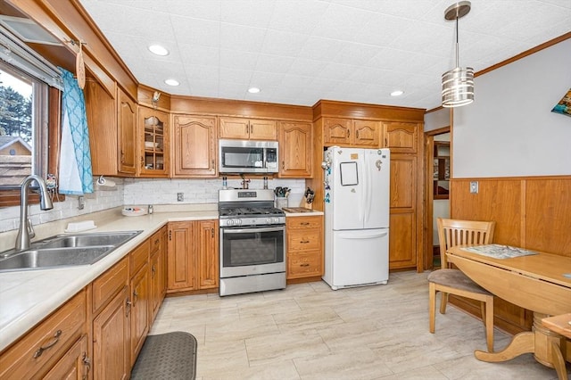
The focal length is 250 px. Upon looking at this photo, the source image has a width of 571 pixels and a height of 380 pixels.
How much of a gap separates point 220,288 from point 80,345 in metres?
1.98

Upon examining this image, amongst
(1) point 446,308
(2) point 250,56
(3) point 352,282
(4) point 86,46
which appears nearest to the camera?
(4) point 86,46

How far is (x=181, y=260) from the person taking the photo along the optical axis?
2.94m

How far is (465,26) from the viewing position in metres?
1.79

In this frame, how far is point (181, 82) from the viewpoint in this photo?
9.00ft

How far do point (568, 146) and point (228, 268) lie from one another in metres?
3.24

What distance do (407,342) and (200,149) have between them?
3016 mm

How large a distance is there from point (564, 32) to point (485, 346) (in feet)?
8.18

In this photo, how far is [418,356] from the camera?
1.96m

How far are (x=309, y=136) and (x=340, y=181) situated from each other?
910mm

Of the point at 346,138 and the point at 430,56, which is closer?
the point at 430,56

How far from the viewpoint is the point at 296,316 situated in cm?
256

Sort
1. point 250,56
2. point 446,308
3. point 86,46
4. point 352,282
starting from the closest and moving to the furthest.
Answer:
point 86,46, point 250,56, point 446,308, point 352,282

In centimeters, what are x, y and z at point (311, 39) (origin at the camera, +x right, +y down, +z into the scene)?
(20, -115, 194)

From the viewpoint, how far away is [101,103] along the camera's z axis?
2266 millimetres

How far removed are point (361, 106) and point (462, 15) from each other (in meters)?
1.85

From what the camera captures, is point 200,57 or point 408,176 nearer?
point 200,57

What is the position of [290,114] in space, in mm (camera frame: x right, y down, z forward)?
(69, -1063, 3568)

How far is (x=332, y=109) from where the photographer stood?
3.40 m

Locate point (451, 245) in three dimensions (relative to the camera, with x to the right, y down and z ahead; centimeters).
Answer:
(168, 57, 257)

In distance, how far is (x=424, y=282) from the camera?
3400 millimetres

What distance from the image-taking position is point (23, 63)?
1.55 m
